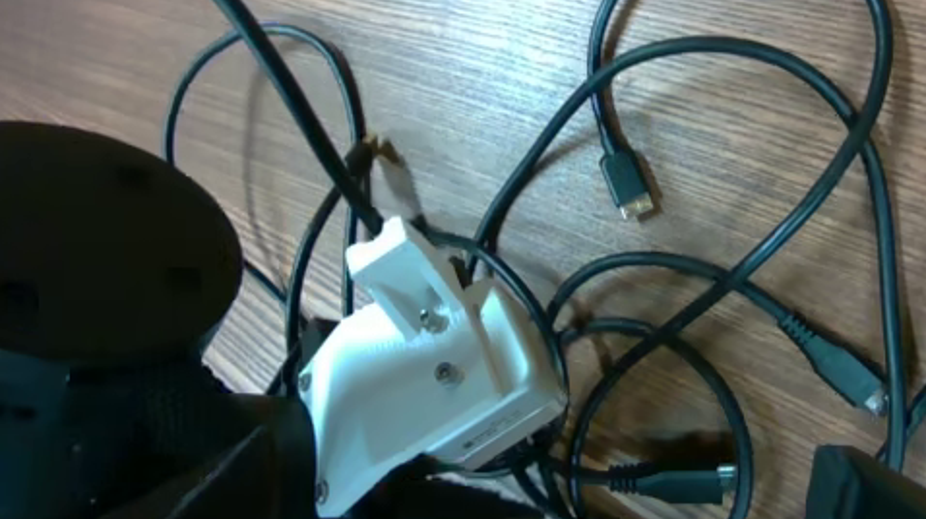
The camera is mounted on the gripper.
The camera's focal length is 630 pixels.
Distance from the jaw tips to the plug at pixel (684, 477) along the approach axis? [mm] Reply in plain English.
=> About 107 millimeters along the axis.
Do we move right or left to line up with the plug at pixel (684, 477)? Reply in plain English.
=> Pretty sure it's right.
How far do you have to raise or lower the gripper, in its own frame, to point straight at the plug at pixel (684, 477)? [mm] Reply in plain English.
=> Looks like 107 millimeters down.
